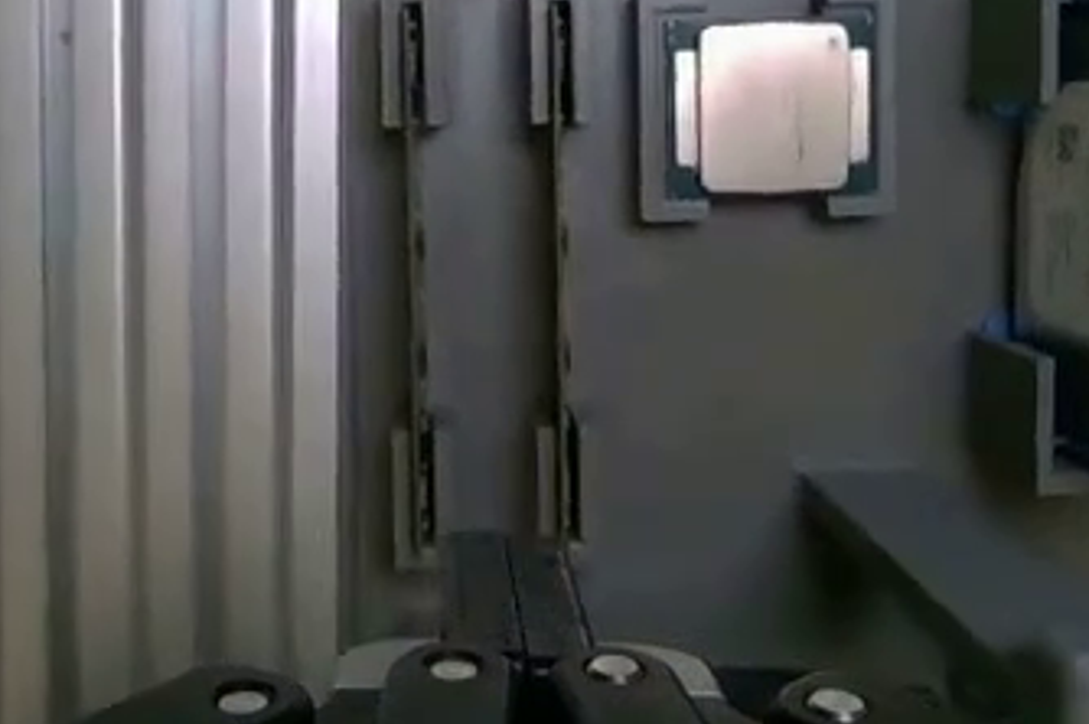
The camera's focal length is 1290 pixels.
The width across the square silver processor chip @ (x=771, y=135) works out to 4.0 centimetres.
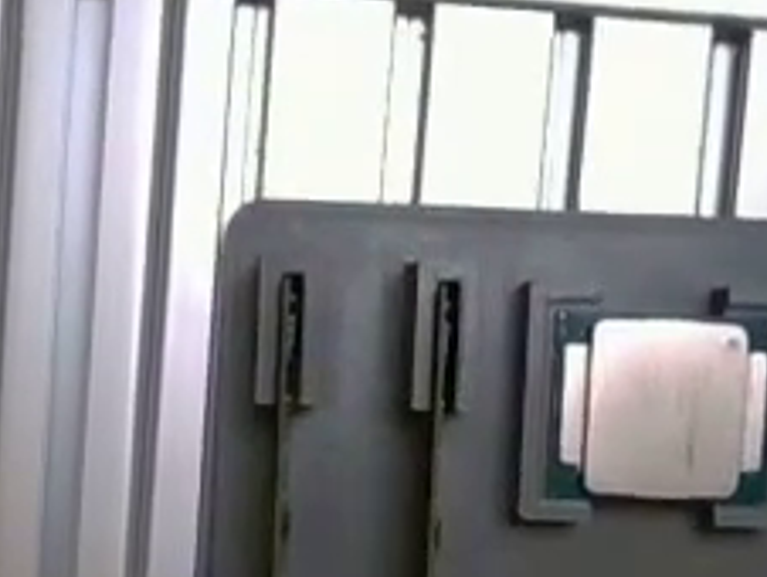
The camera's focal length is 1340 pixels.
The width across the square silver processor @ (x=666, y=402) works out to 4.7 centimetres.
